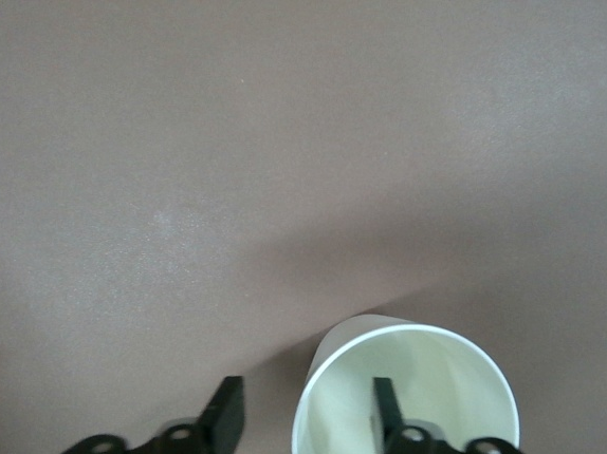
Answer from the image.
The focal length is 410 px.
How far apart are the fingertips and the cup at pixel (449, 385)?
0.065 metres.

